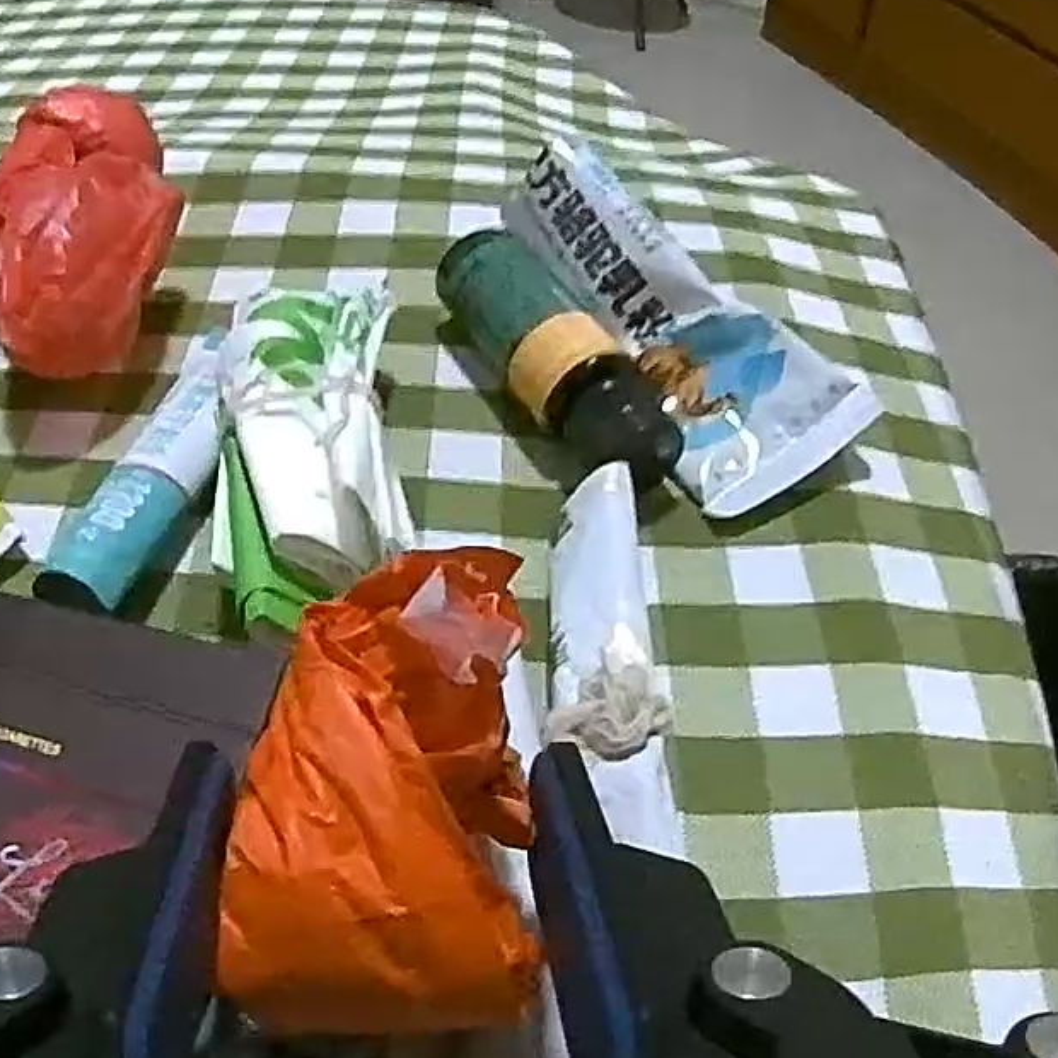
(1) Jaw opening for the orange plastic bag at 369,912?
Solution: 0.031 meters
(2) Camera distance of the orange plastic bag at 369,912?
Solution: 0.100 meters
